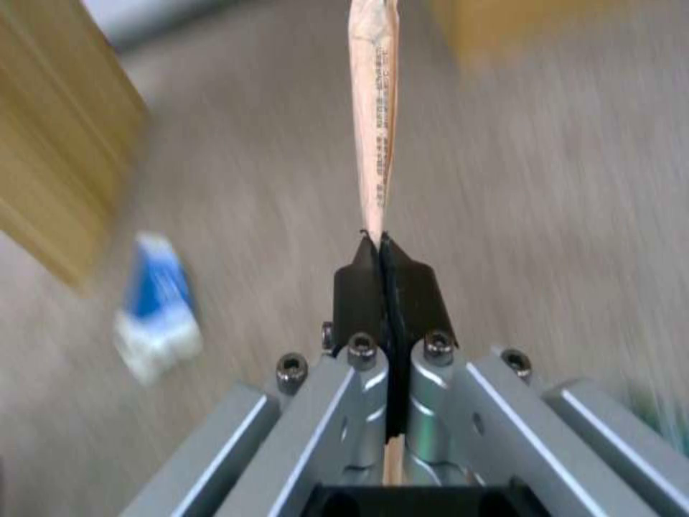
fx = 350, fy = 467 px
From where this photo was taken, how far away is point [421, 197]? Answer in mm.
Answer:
432
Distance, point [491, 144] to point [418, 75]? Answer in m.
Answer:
0.162
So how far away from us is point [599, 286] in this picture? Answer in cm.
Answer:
32.9
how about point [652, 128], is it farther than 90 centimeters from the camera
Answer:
no
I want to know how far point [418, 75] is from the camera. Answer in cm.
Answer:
53.9
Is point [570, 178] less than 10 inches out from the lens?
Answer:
no
